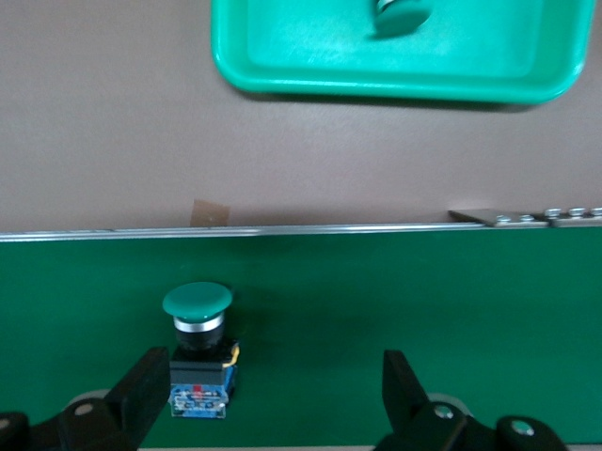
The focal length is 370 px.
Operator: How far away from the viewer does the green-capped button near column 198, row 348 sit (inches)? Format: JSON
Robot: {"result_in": 8.3}
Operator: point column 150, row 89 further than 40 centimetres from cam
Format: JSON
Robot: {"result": false}
